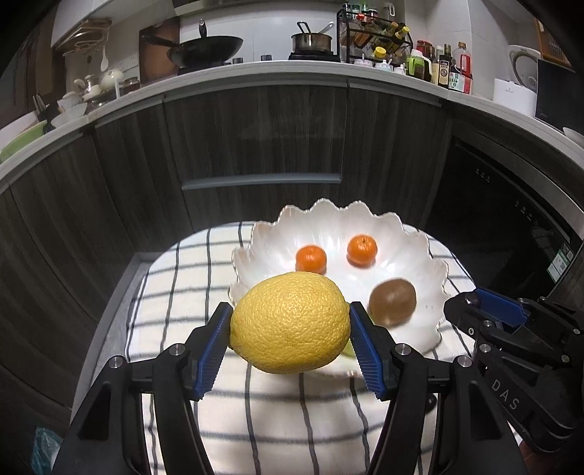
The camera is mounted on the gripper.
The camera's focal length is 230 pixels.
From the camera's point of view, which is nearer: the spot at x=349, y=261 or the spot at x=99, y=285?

spot at x=349, y=261

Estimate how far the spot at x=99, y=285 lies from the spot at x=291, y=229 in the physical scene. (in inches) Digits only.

34.7

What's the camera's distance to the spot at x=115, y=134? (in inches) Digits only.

22.4

